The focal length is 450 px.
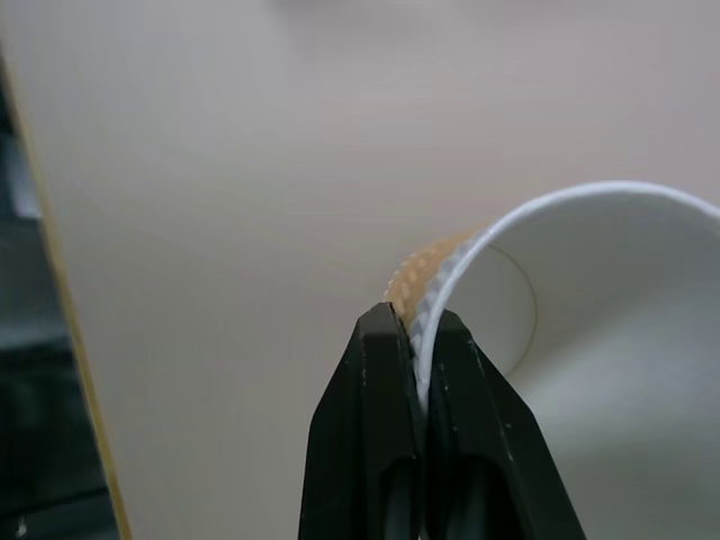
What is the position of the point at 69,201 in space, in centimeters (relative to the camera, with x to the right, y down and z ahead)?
(-11.0, -2.6, 17.0)

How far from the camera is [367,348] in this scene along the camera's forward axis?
6.9 cm

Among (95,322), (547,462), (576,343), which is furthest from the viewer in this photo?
(95,322)

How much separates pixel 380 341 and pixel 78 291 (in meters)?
0.150

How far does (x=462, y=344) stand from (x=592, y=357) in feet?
0.241

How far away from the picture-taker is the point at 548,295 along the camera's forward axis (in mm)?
136

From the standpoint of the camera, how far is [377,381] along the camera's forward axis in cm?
6.4

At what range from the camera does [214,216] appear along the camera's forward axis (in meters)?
0.173

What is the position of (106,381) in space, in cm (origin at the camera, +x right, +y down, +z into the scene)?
(-9.6, 4.3, 17.1)

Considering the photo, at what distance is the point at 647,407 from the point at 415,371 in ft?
0.242

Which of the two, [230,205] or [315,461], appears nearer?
[315,461]

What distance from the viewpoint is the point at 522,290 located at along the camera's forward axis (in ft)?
0.471

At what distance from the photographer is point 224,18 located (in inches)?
6.84

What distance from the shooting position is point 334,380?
0.222ft

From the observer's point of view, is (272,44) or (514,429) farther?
(272,44)

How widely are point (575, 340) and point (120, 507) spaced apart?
17.5cm

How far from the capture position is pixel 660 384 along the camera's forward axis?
104mm

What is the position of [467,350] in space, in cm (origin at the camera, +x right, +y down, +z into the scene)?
(1.7, 1.2, 6.9)

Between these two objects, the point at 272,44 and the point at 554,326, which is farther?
the point at 272,44

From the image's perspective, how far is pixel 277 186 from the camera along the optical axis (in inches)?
6.87

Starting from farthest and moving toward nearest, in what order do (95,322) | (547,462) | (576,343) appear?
(95,322) → (576,343) → (547,462)

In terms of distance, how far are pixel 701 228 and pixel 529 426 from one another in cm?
4.3

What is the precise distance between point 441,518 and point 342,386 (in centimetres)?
2.3
